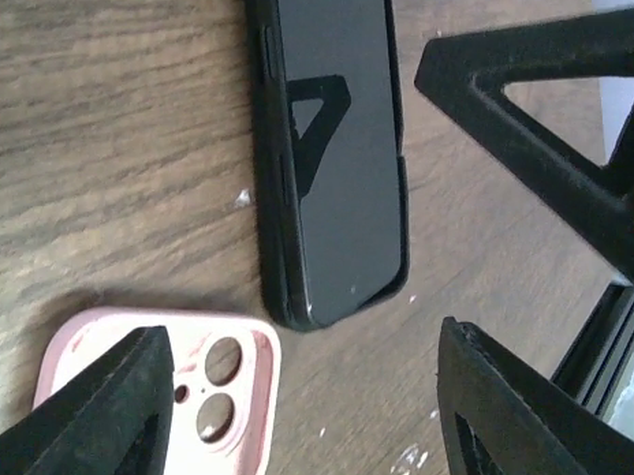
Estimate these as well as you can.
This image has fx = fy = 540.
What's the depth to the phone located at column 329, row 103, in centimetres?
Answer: The phone located at column 329, row 103 sits about 19.2 centimetres away.
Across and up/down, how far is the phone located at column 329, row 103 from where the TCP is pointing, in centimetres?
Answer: Roughly 0.9 centimetres right and 1.0 centimetres up.
